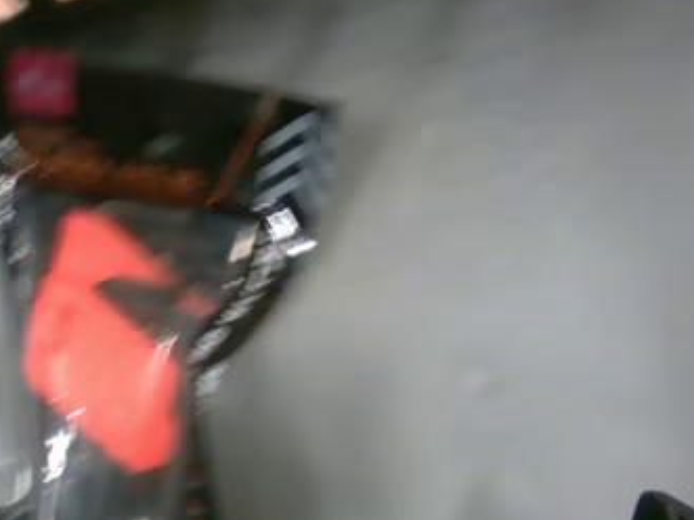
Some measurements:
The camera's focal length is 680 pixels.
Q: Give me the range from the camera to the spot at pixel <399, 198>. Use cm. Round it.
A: about 17 centimetres
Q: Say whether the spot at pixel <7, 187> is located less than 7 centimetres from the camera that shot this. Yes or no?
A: no
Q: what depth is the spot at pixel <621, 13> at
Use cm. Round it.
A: about 18 centimetres
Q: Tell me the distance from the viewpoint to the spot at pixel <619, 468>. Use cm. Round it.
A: about 18 centimetres
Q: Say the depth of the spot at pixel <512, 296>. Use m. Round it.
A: about 0.18 metres
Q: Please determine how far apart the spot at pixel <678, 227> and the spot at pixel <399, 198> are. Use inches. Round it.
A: about 3 inches
